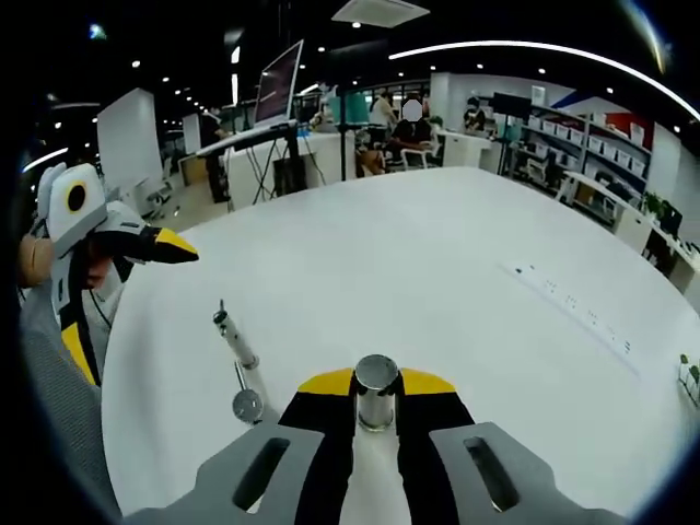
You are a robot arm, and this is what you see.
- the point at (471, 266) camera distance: 29.1cm
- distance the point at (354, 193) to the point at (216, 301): 38.6cm
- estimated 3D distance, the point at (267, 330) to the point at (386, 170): 215.8cm
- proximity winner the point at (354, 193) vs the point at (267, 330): The point at (267, 330)
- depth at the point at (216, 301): 23.8cm
